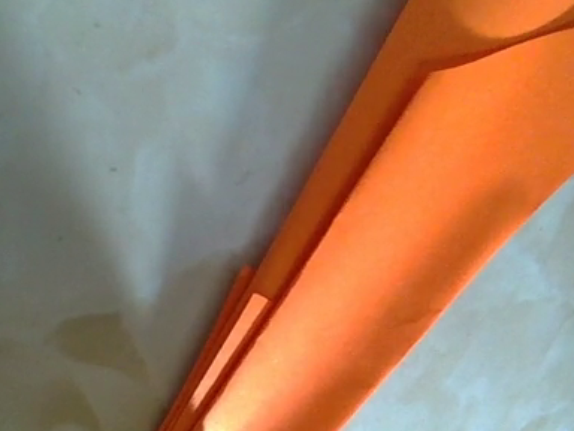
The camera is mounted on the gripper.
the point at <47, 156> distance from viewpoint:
2.6 in
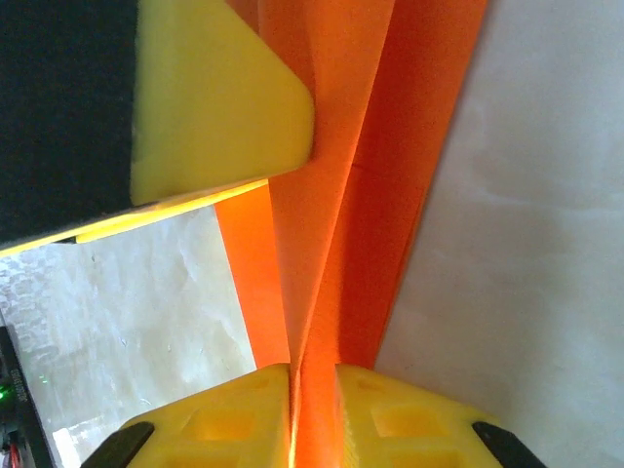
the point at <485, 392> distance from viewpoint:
2.9 in
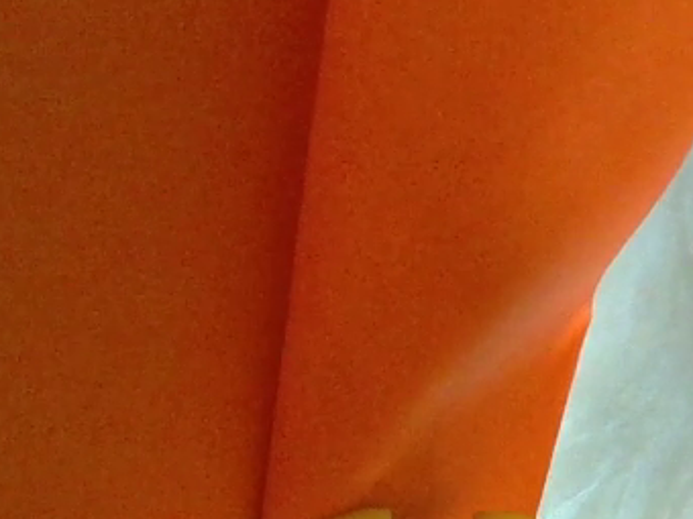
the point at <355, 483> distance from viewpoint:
3.4 in
